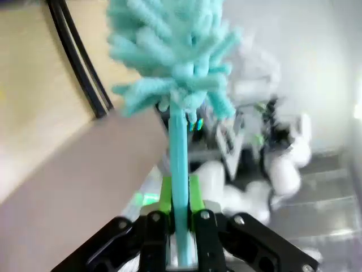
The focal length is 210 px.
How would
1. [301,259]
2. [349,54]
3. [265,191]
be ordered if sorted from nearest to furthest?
[301,259]
[265,191]
[349,54]

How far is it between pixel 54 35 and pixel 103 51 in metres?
0.087

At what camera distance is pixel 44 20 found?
0.186m

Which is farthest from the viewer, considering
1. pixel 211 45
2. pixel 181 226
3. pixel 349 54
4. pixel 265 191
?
pixel 349 54

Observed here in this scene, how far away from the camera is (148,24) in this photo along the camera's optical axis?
0.306 ft

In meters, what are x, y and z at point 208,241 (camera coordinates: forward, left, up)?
(0.090, -0.013, -0.049)

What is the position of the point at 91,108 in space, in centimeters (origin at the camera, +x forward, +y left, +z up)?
(25.3, 11.8, 4.0)

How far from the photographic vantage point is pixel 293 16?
231.2 cm

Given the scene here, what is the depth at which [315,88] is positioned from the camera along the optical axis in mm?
2826

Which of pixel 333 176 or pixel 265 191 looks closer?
pixel 265 191

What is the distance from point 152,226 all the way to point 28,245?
1.724 ft

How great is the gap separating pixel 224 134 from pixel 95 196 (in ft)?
5.367

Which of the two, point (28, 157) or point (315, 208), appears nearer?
point (28, 157)

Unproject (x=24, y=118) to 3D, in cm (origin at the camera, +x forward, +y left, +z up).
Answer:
(17.0, 16.3, 2.1)

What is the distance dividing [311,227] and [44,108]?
11.363ft

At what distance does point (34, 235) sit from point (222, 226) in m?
0.545

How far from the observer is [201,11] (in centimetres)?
9.1

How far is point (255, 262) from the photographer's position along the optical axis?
0.293 feet

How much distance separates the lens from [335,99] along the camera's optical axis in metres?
2.766

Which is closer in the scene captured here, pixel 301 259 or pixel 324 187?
pixel 301 259

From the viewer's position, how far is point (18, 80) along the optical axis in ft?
0.535

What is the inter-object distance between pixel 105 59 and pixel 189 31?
9.21 inches

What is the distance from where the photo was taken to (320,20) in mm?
2172
